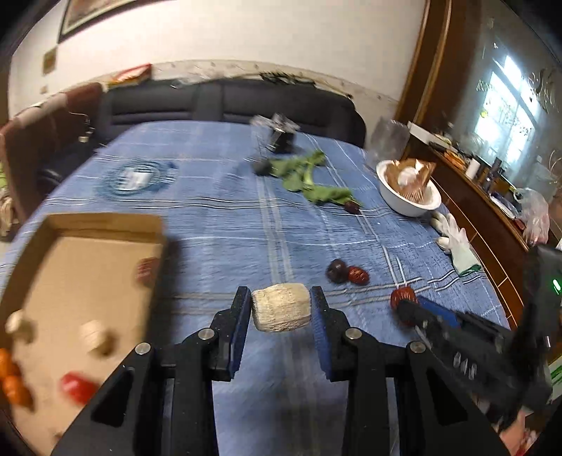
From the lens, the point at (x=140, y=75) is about 91 cm away.
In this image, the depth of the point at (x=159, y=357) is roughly 7 cm.
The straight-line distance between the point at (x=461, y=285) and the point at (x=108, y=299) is 45 cm.
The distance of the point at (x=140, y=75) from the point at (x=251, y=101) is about 84 cm.
